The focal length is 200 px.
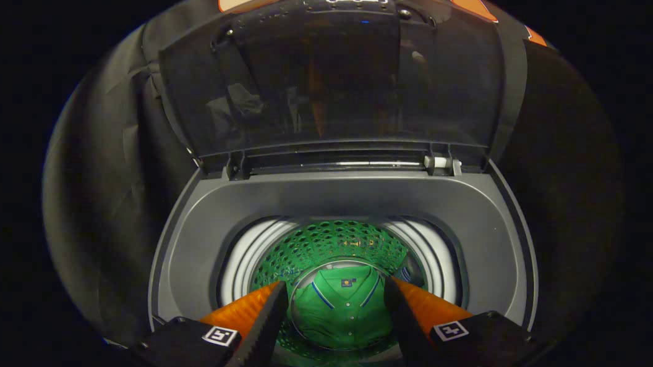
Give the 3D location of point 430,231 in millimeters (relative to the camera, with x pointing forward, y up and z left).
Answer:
(214, -63, -124)

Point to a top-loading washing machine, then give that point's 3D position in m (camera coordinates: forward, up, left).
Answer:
[341,198], at (0.216, -0.018, -0.016)

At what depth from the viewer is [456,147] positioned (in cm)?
18.0

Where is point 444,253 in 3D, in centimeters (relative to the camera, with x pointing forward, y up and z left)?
(19.1, -8.8, -13.6)

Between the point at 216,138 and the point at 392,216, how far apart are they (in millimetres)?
236

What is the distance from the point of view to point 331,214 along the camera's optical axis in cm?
23.6

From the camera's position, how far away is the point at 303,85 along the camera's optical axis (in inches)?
6.58

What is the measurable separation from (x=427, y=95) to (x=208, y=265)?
303 millimetres

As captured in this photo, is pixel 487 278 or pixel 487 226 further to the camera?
pixel 487 226

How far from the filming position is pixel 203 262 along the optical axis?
0.180m

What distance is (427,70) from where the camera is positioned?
13.7 cm

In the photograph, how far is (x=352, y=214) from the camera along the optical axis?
23.3 cm

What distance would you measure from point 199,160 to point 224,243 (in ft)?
0.411

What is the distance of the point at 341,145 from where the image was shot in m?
0.207

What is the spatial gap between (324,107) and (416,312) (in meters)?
0.199

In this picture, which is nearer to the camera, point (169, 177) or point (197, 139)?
point (197, 139)

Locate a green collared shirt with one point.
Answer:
(338, 312)

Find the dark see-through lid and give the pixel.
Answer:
[329, 80]

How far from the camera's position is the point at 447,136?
178 mm

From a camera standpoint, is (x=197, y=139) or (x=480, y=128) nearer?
(x=480, y=128)
